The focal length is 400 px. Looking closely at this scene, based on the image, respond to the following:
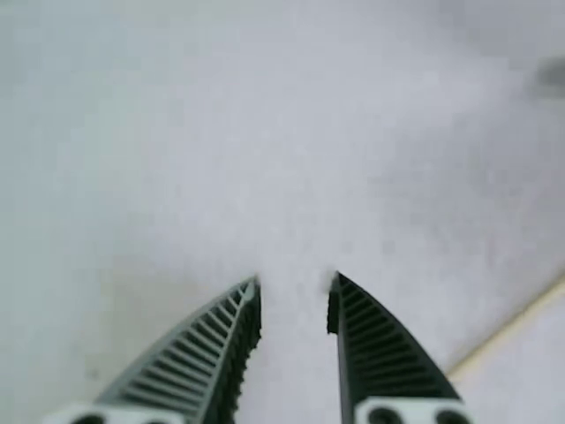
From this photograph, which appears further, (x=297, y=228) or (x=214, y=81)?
(x=214, y=81)

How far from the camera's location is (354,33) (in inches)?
10.93

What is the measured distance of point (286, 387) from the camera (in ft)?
0.632

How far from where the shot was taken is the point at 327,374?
19.1cm

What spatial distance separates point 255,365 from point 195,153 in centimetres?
13.9

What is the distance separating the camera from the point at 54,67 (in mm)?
329

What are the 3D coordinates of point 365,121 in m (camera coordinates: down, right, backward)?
(-0.056, 0.051, -0.246)

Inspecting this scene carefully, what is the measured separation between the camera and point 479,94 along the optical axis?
237mm

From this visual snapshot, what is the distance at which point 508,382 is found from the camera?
0.173m

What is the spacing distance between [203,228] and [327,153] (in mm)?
88

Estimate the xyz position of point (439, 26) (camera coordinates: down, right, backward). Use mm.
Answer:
(-123, 103, -265)

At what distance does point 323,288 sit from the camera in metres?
0.208

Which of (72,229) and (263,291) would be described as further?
(72,229)

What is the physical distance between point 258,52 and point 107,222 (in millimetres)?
158

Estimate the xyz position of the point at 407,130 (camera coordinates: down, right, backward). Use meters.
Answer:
(-0.048, 0.074, -0.237)

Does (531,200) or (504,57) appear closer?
(531,200)

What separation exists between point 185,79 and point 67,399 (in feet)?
0.712

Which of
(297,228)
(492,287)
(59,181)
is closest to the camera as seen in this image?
(492,287)

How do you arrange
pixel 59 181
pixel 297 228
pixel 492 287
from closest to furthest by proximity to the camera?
pixel 492 287 < pixel 297 228 < pixel 59 181

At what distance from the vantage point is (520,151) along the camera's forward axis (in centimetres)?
21.7

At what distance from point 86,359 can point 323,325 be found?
132 mm

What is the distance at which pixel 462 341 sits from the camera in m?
0.184

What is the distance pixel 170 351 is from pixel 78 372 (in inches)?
6.36
